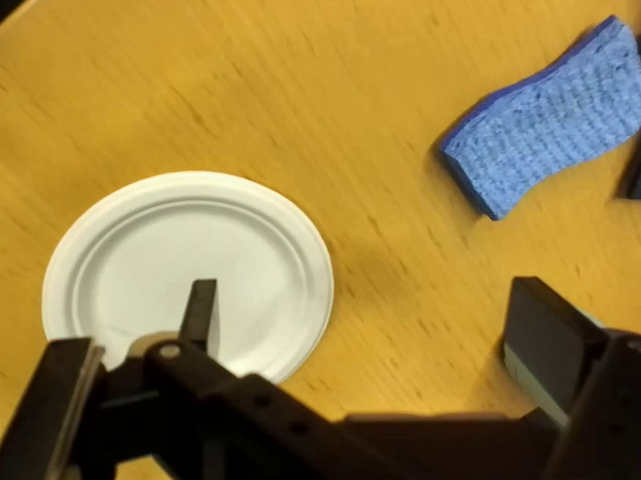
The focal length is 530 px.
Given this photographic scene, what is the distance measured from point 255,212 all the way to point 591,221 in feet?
0.75

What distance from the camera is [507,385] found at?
0.43 meters

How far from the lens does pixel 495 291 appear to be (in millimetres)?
383

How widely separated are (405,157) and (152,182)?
14.6 cm

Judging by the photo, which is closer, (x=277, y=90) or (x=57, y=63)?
(x=57, y=63)

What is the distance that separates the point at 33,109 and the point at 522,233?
30.2 cm

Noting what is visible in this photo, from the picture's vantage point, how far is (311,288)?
0.33 meters

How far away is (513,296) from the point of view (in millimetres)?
167

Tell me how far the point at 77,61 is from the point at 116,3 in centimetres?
3.4

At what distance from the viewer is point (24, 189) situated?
271 mm

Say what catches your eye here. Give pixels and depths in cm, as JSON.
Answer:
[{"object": "white plate", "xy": [153, 270], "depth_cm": 31.0}]

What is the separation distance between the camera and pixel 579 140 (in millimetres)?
310

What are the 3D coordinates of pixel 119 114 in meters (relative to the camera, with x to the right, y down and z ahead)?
(-0.104, -0.065, 0.267)

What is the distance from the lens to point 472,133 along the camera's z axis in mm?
297

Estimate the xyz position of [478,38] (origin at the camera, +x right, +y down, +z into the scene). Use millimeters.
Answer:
(84, -109, 298)

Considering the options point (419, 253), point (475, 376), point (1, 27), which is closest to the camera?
point (1, 27)

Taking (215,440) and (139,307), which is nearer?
(215,440)

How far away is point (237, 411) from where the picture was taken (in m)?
0.09
